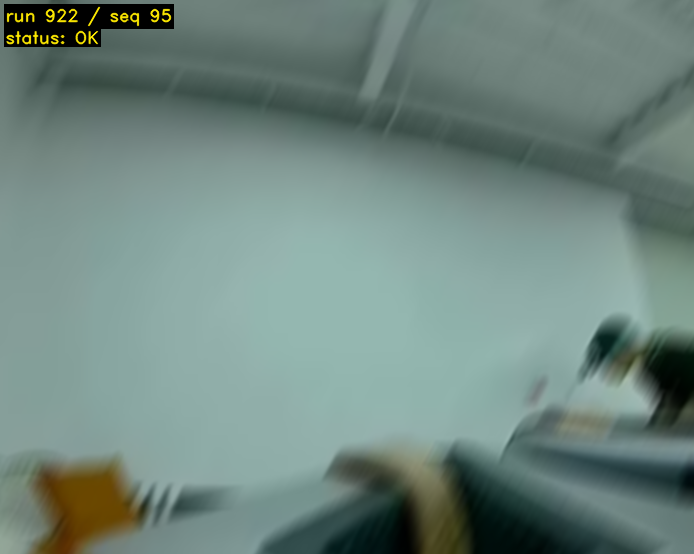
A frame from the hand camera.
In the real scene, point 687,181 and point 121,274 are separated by 4.13 metres, point to point.
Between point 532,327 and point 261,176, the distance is 1.73 metres.
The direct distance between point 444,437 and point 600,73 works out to 2.26 metres.
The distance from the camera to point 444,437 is 1.77 metres.
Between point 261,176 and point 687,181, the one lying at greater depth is point 687,181.
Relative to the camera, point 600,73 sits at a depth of 1.72 metres.
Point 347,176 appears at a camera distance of 2.06 metres.
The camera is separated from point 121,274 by 1.77 metres.
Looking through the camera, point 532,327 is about 2.00 metres away.
